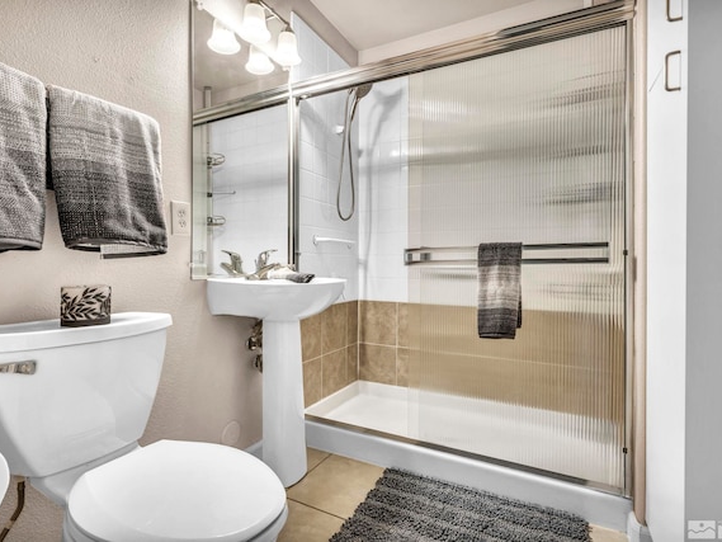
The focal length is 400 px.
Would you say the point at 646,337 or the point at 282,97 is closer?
the point at 646,337

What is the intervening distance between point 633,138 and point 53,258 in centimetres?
177

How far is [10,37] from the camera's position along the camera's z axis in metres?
1.01

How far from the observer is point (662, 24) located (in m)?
1.02

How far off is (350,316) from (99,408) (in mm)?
1590

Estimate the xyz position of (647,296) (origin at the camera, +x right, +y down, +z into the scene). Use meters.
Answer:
(0.87, 0.08, 1.23)

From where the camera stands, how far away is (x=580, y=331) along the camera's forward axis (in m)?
1.42

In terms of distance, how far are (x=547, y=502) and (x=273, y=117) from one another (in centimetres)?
195

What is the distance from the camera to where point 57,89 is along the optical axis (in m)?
1.00

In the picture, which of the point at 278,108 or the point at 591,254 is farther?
the point at 278,108

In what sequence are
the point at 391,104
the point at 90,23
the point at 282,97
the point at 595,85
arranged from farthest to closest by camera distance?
the point at 391,104, the point at 282,97, the point at 595,85, the point at 90,23

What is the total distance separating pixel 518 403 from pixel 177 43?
1.81 meters

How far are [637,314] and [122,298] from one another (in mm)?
1605

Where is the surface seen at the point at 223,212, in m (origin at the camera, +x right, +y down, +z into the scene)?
(-0.56, -0.24, 1.64)

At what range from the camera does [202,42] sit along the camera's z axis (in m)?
1.51

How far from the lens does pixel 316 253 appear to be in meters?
2.15

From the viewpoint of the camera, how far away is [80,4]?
115cm

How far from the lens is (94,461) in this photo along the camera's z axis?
1.02 m

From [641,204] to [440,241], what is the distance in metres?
0.68

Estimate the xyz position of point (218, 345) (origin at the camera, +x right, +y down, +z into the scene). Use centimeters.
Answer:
(-57, 30, 161)

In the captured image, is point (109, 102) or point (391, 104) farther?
point (391, 104)

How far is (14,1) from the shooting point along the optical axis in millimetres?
1014

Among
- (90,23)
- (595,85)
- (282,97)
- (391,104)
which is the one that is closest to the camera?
(90,23)
